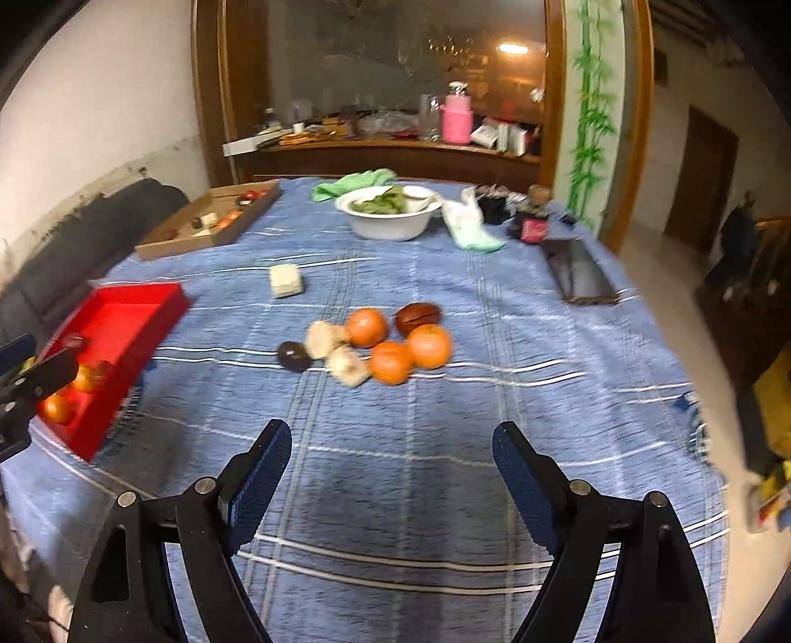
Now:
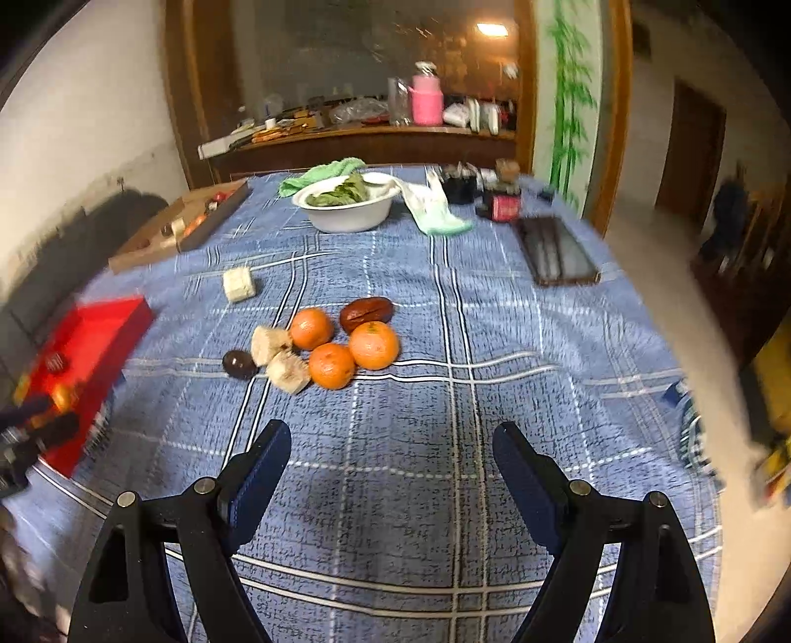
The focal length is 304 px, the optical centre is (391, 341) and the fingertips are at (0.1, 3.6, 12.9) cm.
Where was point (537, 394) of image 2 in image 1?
[572, 396]
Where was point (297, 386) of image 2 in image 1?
[359, 379]
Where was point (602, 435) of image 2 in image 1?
[628, 431]
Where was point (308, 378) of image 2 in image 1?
[369, 372]
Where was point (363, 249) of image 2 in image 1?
[406, 257]
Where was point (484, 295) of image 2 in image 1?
[522, 308]
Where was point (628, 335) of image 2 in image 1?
[645, 350]
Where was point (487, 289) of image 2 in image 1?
[524, 303]
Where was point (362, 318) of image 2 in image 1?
[417, 321]
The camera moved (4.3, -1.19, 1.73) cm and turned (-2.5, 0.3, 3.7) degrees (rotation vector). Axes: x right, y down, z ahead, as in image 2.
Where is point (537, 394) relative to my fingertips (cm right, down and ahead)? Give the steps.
In image 1: (572, 396)
Lens distortion: too large to triangulate
Depth: about 19.4 cm
Right of the camera: about 10.3 cm
Down from the camera: about 3.8 cm
From the fingertips = (right, down, depth) - fingertips = (10.3, 3.8, 19.4) - (0.1, 3.6, 12.9) = (10.2, 0.2, 6.5) cm
If I closed now, would that point be between the fingertips? no
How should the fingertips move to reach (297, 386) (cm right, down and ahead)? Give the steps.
In image 1: (359, 379)
Lens distortion: small
Without the rotation = (359, 379) rotated by (2.5, -0.3, -3.7) degrees = (360, 368)
Disparity in x = 360 - 297 = 63 px
Pixels from centre = 360 - 391 = -31 px
Depth = (focal length * move right - pixels from centre * move ahead) / disparity = (304 * 4.3 - (-31) * 1.73) / 63 = (1307.2 - (-53.63)) / 63 = 1360.83 / 63 = 21.6 cm
Right of the camera: about -6.9 cm
Down from the camera: about 3.3 cm
From the fingertips = (right, down, depth) - fingertips = (-6.9, 3.3, 21.6) - (0.1, 3.6, 12.9) = (-7.0, -0.3, 8.7) cm
If I closed now, would that point be between the fingertips? no
